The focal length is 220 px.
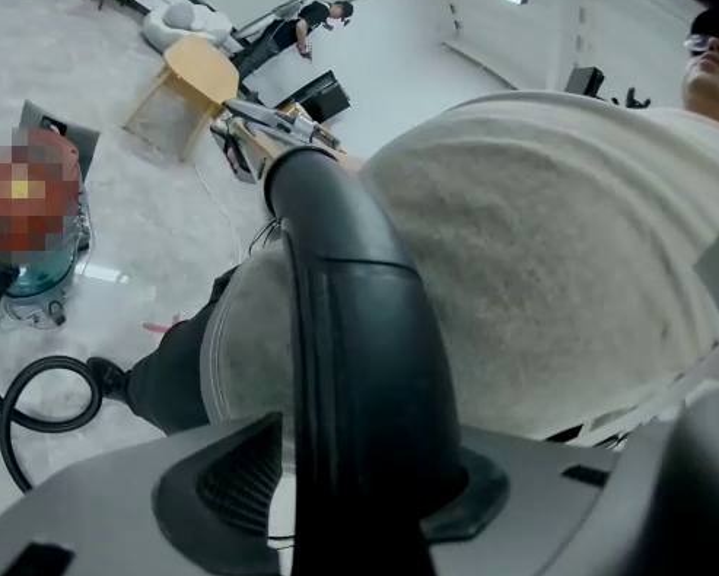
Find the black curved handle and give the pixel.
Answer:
(355, 315)

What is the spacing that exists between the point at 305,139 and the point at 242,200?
1.47m

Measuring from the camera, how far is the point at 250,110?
245 mm

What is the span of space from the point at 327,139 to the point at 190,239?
100.9 centimetres

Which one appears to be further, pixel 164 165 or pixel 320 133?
pixel 164 165

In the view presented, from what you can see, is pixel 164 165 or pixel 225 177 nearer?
pixel 164 165

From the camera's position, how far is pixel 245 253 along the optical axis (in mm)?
1300

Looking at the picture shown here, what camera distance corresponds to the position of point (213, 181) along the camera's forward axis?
1.23m

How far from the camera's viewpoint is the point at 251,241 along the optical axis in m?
1.39

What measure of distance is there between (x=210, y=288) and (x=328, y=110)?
2533mm

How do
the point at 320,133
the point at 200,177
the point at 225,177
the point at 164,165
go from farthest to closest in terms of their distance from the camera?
1. the point at 225,177
2. the point at 200,177
3. the point at 164,165
4. the point at 320,133

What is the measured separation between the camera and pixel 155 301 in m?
0.67

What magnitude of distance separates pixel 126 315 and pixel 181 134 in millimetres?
1305

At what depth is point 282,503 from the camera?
77.9cm

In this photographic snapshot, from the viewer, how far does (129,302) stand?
1.853 ft

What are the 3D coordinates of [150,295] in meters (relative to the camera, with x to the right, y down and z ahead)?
(-0.834, 0.012, 0.660)

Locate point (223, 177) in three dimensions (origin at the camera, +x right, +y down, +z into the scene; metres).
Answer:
(-0.950, -0.829, 1.338)

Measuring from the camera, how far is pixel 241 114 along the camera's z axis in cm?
24.4
